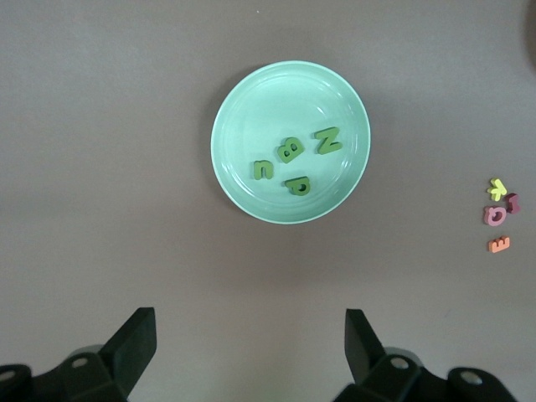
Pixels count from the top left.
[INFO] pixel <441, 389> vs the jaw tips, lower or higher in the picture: lower
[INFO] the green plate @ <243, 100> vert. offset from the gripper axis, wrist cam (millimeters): up by 166
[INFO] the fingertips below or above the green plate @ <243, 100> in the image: below
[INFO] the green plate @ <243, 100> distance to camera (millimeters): 386
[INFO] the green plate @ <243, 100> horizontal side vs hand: left
